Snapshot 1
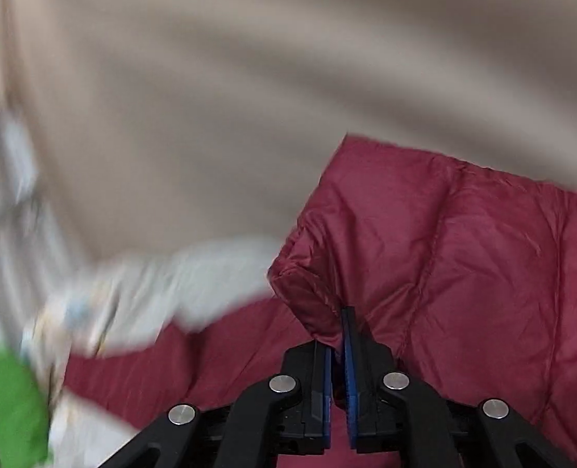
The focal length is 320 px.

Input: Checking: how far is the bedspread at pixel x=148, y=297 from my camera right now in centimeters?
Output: The camera is 64.0cm from the bedspread at pixel x=148, y=297.
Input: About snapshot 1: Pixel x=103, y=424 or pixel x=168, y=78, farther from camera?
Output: Pixel x=103, y=424 lies farther out.
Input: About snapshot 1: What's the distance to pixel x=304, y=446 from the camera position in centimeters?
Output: Approximately 6.5cm.
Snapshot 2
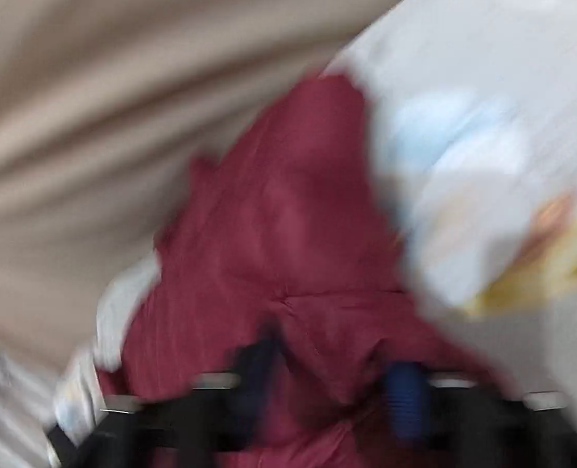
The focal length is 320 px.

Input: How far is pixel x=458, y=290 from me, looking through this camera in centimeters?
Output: 11.5cm, roughly.
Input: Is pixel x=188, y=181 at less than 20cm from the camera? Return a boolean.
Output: false
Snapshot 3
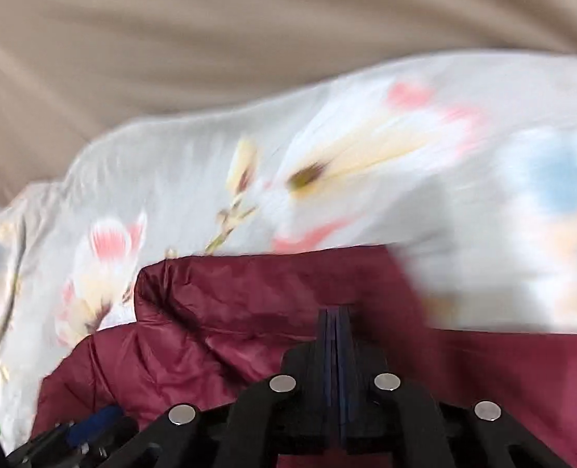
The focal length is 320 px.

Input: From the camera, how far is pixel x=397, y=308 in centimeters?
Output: Estimated at 13.2cm.
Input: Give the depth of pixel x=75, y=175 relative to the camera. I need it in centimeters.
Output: About 41.4cm.
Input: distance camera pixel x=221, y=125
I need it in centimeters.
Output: It's about 32.6cm away.
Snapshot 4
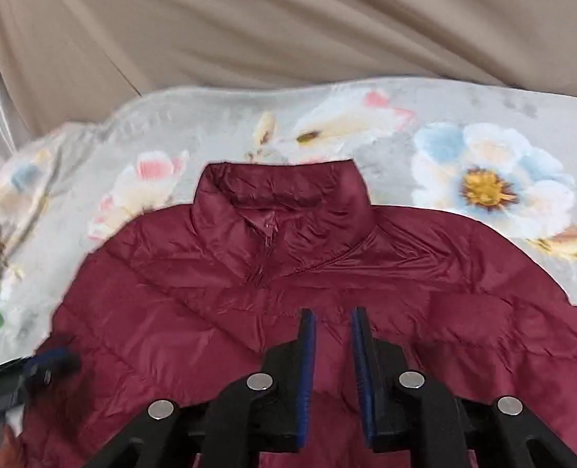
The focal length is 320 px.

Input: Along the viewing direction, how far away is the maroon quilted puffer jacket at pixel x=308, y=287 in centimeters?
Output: Roughly 24.4cm from the viewpoint.
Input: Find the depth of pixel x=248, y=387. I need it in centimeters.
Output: The depth is 7.4cm.
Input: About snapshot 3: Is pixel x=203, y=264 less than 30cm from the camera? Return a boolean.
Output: true
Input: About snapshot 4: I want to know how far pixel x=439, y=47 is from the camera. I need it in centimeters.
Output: 31.6cm.
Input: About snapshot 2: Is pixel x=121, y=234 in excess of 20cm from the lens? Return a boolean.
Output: true
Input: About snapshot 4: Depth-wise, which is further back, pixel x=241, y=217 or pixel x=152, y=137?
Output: Pixel x=152, y=137 is deeper.
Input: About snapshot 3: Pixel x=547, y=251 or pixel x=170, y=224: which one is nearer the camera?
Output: Pixel x=547, y=251, it seems.
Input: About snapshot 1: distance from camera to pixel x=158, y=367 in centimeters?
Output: Around 41.1cm.
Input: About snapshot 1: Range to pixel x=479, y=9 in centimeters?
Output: Looks like 13.8cm.
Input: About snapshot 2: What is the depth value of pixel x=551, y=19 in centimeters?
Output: That's 9.7cm.
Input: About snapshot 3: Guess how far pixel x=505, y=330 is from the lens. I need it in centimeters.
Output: Pixel x=505, y=330 sits about 11.2cm away.
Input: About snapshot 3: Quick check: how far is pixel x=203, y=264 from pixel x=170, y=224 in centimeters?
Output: ~14.3cm
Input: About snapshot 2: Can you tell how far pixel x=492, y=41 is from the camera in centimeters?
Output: 12.8cm, roughly.
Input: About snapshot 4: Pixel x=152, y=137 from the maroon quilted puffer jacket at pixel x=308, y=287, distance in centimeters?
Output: About 41.3cm.
